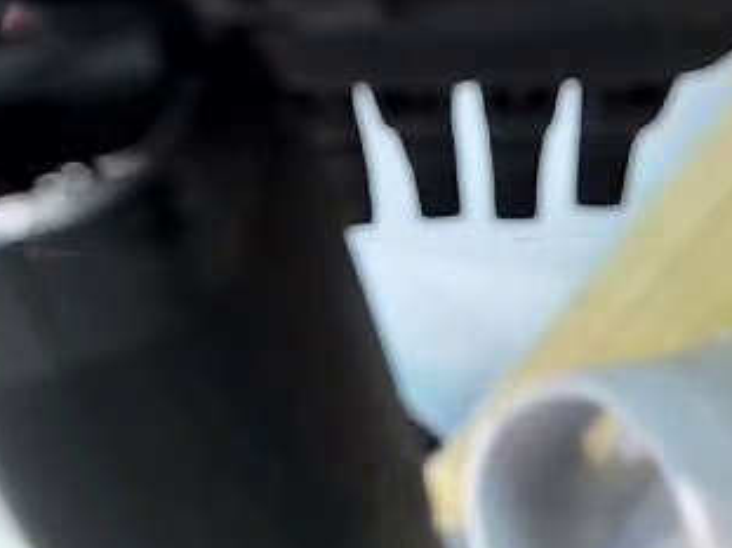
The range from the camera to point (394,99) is 0.098 m.
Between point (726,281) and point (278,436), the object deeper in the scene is point (726,281).
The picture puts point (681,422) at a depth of 0.170 m.
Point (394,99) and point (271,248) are 0.040 m apart.
